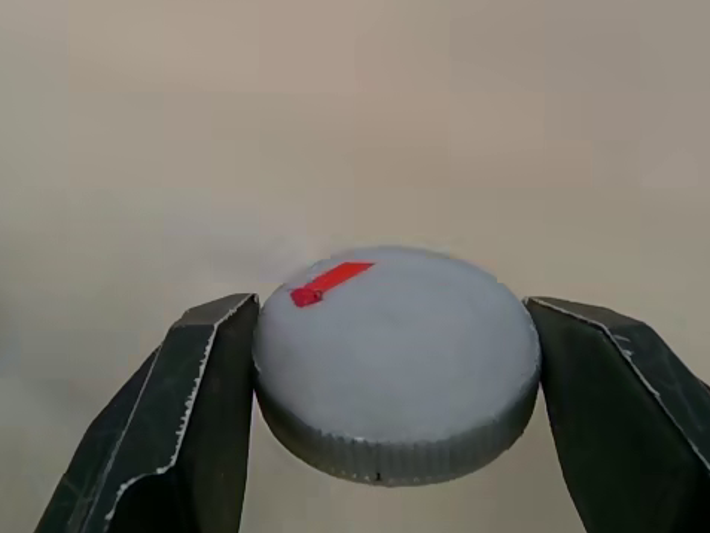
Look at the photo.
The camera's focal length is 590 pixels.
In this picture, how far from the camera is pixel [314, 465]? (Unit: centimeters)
Approximately 8.2 cm
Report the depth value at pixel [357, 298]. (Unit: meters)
Approximately 0.098 m
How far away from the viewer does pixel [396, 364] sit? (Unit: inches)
Approximately 3.4 in
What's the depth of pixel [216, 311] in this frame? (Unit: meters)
Approximately 0.086 m
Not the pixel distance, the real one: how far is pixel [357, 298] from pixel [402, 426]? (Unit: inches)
Approximately 1.0 in
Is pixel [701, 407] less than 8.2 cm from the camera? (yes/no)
Yes
